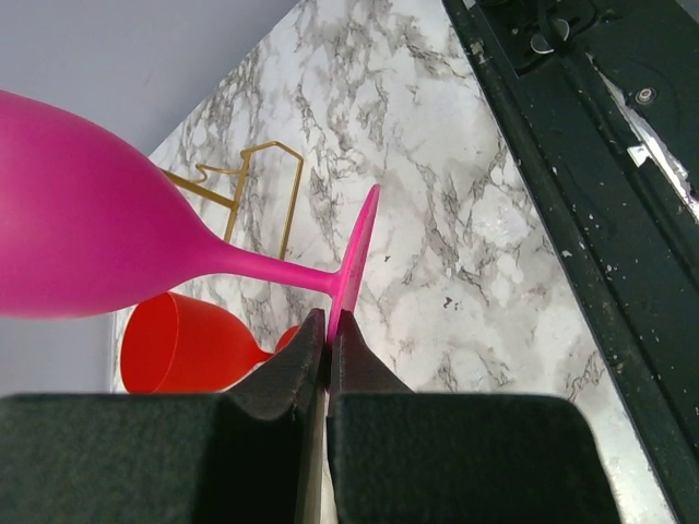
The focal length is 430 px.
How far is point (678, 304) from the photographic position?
26.2cm

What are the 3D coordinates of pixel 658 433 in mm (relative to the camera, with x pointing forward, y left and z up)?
(255, -184, -100)

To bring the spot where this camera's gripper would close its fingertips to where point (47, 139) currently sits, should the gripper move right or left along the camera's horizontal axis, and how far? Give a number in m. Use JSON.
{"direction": "left", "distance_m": 0.087}

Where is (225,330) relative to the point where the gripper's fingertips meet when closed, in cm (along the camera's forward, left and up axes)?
(19.7, 9.7, -3.2)

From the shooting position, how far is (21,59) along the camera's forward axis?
671 millimetres

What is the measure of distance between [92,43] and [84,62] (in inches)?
1.68

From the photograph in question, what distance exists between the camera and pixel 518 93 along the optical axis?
1.204 feet

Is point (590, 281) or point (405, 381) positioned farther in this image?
point (405, 381)

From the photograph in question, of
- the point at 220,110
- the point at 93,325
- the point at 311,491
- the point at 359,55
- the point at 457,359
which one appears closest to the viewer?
the point at 311,491

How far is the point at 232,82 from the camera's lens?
69.7 centimetres

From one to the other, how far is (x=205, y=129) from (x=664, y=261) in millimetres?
671

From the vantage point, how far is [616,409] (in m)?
0.27

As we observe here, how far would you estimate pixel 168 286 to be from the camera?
15.3 centimetres

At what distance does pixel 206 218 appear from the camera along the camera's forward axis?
0.64m

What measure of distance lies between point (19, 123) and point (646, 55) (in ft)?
1.23

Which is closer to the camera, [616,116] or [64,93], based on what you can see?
[616,116]

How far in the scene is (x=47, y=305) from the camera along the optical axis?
0.456 ft

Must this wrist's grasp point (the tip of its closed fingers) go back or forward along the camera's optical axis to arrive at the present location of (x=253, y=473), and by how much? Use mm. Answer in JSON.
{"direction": "back", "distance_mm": 102}

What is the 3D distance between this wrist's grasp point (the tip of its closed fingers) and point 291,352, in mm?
46

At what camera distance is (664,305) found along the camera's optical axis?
0.875ft

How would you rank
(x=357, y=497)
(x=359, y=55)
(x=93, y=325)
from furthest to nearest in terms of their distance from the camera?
(x=93, y=325)
(x=359, y=55)
(x=357, y=497)

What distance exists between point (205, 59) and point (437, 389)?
668 millimetres

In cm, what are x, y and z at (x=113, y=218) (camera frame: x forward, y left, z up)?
(13.7, 7.7, 1.6)

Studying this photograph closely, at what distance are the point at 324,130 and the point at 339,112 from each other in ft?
0.09

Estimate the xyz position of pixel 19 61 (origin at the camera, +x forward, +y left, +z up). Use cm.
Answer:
(67.3, 53.1, 32.7)

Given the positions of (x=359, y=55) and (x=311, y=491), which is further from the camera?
(x=359, y=55)

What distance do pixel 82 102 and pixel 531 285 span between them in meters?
0.81
